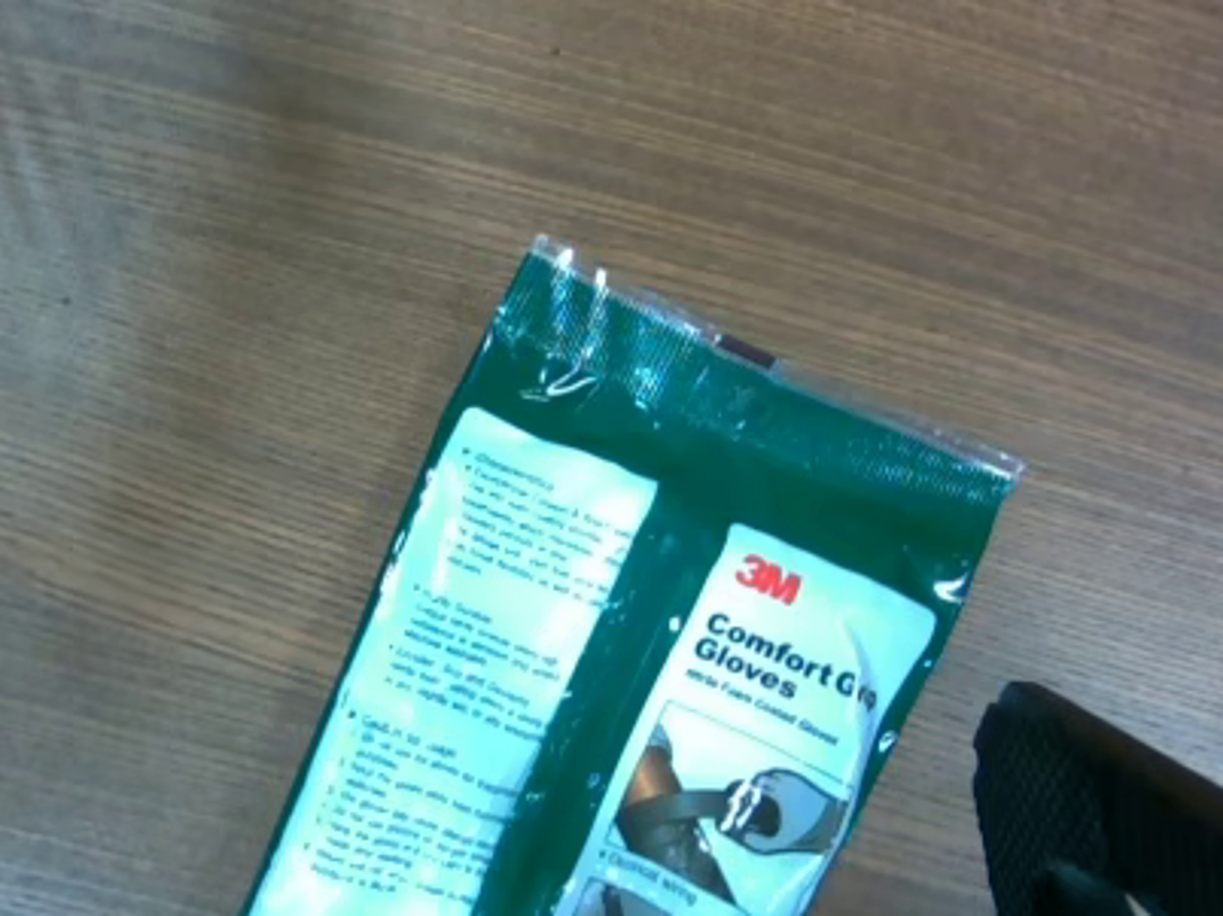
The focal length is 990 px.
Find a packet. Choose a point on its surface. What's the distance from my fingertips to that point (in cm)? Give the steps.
Where the fingertips would meet: pixel (455, 747), depth ≈ 9.5 cm
Packet: pixel (689, 549), depth ≈ 24.1 cm
Ahead = object depth - fingertip depth = 24.1 - 9.5 = 14.6 cm
Right of the fingertips ≈ 5.5 cm
Down from the fingertips ≈ 0.3 cm
Distance = √(ahead² + right² + down²) = √(14.6² + 5.5² + 0.3²) = 15.6 cm
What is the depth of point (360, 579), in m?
0.252
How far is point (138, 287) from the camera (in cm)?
25.3
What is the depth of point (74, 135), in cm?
25.4
